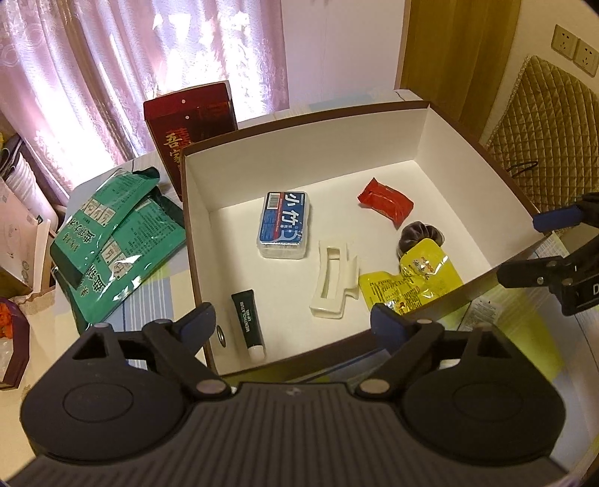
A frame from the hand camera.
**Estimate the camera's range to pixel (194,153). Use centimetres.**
I'd estimate 29.1 cm.

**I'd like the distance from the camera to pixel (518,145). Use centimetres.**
Approximately 63.3 cm.

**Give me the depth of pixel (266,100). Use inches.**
Depth: 52.5 in.

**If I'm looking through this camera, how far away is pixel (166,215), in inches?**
It's about 14.1 in away.

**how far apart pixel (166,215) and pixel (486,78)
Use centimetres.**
95.9 cm

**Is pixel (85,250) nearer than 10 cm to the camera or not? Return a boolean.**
False

